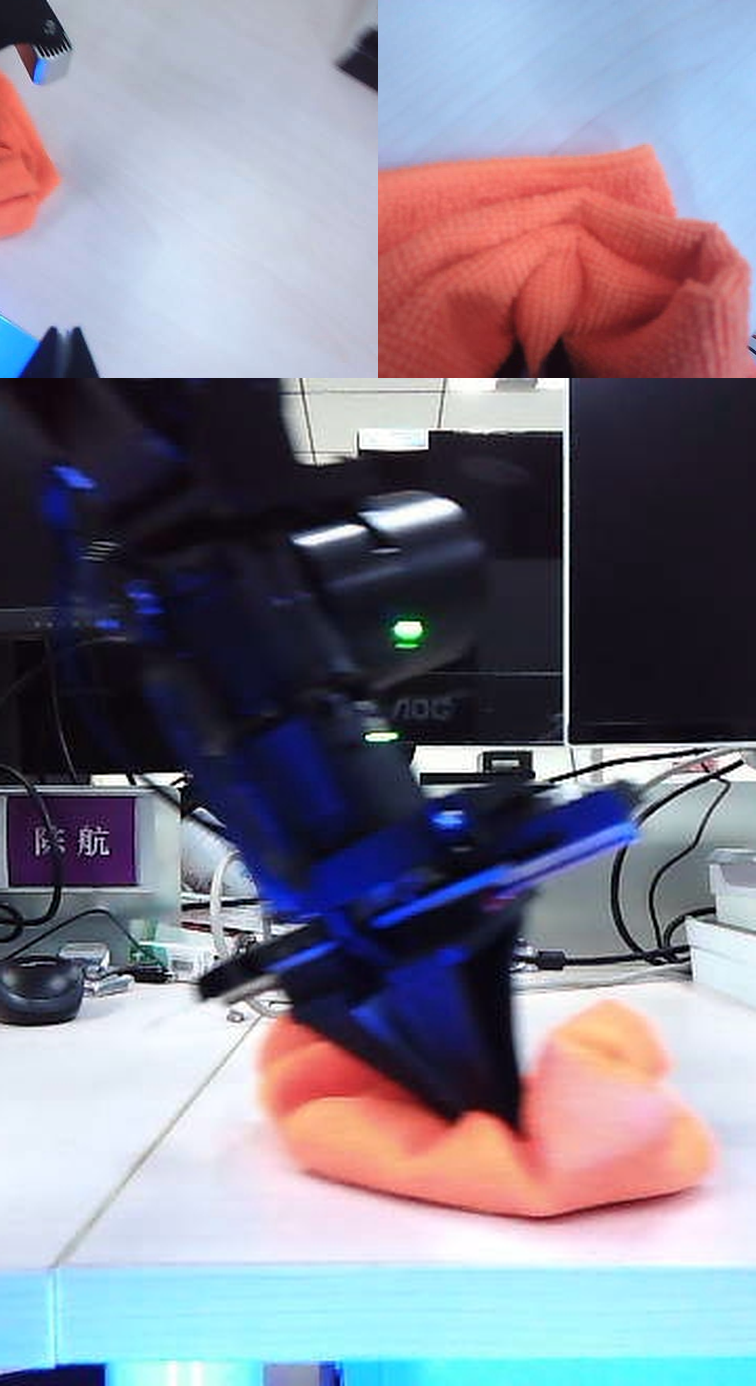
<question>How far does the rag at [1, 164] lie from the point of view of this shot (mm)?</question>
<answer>330 millimetres, roughly.</answer>
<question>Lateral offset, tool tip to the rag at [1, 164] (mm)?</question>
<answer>Something like 65 millimetres left.</answer>
